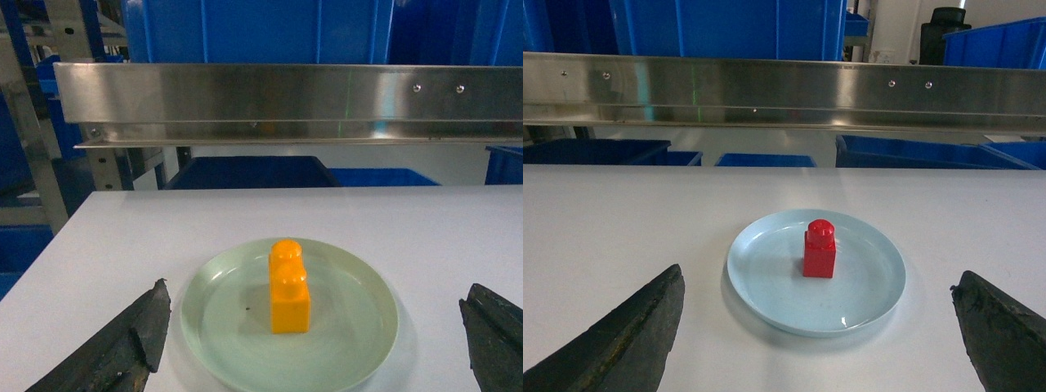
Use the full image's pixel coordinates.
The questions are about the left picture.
<question>In the image from the wrist camera, what shift lines the gripper up on the green plate located at 363,348? Roughly is fine. Reply in plain English.</question>
<answer>You point straight at the green plate located at 363,348 after moving 2 in right and 6 in down.</answer>
<question>Would moving the gripper 2 in in its pointing direction leave it still before the green plate located at 363,348?</question>
<answer>yes</answer>
<question>Along the approach direction, how far is the yellow block located at 290,285 past the fingertips? Roughly is fine. Reply in plain English.</question>
<answer>Ignoring sideways offset, the yellow block located at 290,285 is ahead of the fingertips along the gripper's pointing direction by 5 in.</answer>
